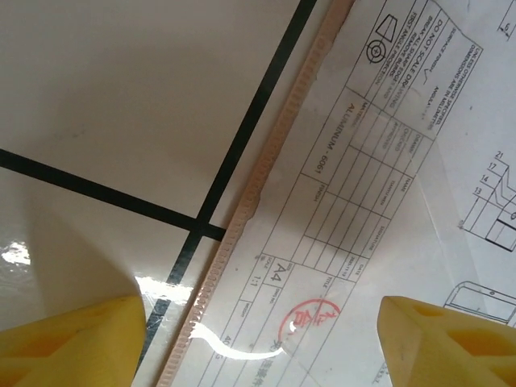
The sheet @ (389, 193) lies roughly 0.06 metres from the fingertips.
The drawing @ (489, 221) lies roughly 0.10 metres from the fingertips.
